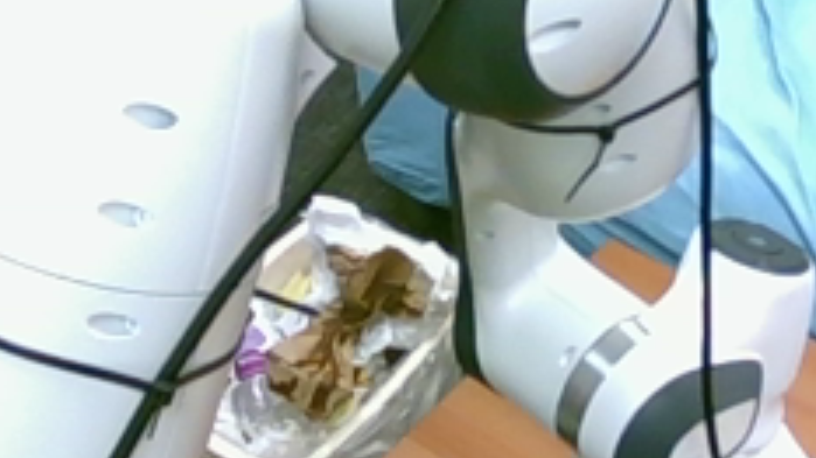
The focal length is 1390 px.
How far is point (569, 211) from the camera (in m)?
0.64
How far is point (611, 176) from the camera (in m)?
0.60
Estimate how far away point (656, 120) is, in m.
0.58
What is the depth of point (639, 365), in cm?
76.9
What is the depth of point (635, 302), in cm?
81.1
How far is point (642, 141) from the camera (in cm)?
59.1
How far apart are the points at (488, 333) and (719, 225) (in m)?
0.15
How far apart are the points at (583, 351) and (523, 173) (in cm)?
17.8
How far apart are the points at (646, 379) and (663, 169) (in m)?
0.18
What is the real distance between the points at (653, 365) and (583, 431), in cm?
5.8
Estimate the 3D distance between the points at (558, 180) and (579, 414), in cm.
20.6
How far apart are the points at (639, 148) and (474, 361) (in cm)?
27.3
